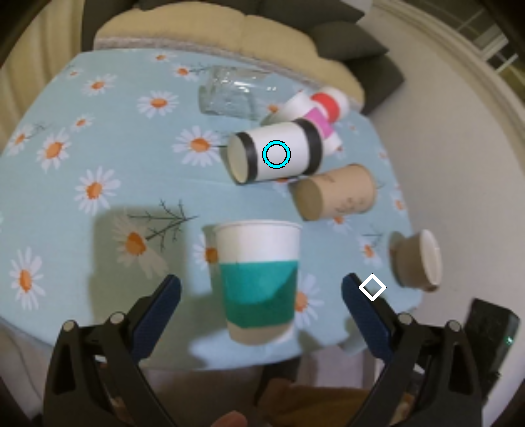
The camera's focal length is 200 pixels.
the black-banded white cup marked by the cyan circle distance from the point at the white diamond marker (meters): 0.228
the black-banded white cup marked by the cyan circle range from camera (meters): 0.191
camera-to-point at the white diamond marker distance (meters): 0.254
